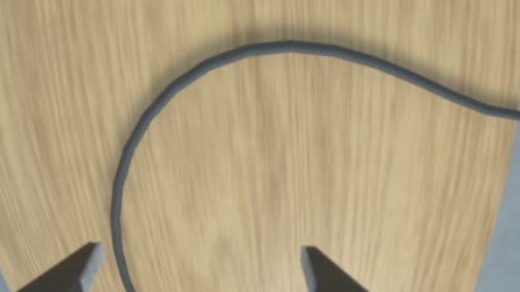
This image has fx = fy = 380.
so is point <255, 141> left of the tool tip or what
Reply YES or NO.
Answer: NO
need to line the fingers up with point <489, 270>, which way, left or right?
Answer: That's right.
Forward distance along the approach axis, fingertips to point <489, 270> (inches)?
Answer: Approx. 3.6 in.
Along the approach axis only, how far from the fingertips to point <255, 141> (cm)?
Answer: I'd say 9.2 cm.
